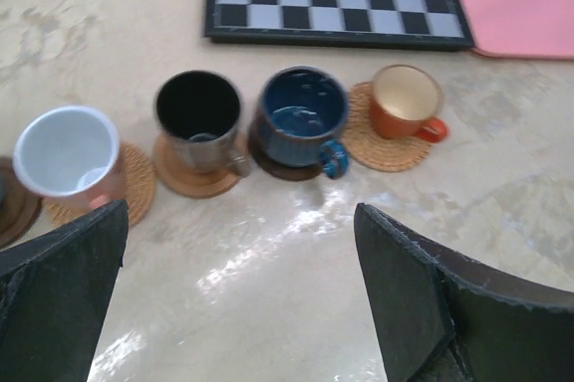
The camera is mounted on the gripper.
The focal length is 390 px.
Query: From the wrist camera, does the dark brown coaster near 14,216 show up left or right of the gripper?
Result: left
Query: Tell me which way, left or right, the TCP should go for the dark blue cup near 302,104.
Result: right
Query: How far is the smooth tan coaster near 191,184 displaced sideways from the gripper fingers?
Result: left by 5.5 centimetres
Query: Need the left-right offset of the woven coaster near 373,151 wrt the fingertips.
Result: right by 12.2 centimetres
